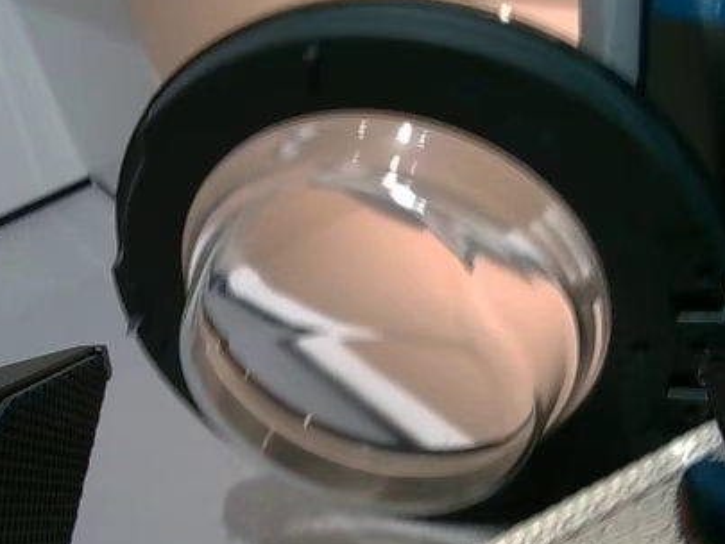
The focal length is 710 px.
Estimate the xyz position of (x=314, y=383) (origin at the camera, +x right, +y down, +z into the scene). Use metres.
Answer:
(-0.031, 0.072, 0.448)

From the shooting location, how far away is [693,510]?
15.49 inches

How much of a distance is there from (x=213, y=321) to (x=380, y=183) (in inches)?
5.61

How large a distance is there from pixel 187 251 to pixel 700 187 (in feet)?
0.978

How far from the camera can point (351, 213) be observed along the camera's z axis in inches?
14.84

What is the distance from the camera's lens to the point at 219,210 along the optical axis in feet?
1.346

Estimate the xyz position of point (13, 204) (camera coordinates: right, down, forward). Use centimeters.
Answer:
(-86.3, -16.6, 169.5)

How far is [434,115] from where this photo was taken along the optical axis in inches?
14.46

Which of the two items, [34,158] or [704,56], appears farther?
[34,158]

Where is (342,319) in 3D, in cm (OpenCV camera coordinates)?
(-1.2, 2.8, 41.3)

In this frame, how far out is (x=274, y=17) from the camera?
376mm

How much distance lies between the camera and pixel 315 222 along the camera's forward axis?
0.385 m

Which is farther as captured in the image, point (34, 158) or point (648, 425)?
point (34, 158)

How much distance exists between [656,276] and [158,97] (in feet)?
0.980

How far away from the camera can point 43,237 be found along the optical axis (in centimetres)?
155.4

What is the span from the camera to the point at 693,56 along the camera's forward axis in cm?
37.9

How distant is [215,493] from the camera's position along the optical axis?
853 millimetres

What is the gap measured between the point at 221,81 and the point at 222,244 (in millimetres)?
89

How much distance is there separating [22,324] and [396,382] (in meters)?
1.072

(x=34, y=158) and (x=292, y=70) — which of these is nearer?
(x=292, y=70)

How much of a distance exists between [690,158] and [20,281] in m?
1.349
